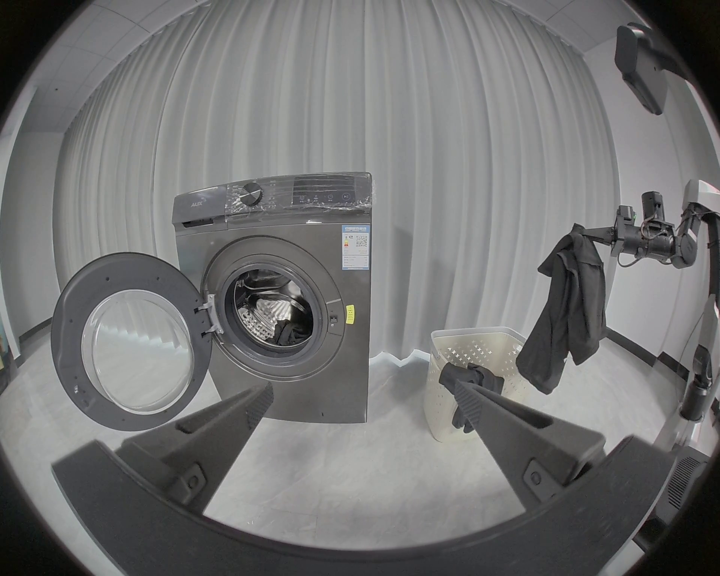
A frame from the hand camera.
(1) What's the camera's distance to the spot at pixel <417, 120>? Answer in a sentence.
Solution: The estimated depth of the spot at pixel <417, 120> from the camera is 69.4 centimeters.
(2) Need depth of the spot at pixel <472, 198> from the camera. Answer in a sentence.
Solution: Measured from the camera, the spot at pixel <472, 198> is 84.0 centimeters away.
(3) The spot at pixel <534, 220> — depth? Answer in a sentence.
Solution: The estimated depth of the spot at pixel <534, 220> from the camera is 83.4 centimeters.
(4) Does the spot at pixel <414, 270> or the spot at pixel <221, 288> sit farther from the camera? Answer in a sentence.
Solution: Checking the spot at pixel <414, 270> against the spot at pixel <221, 288>, the farther from the camera turns out to be the spot at pixel <414, 270>.
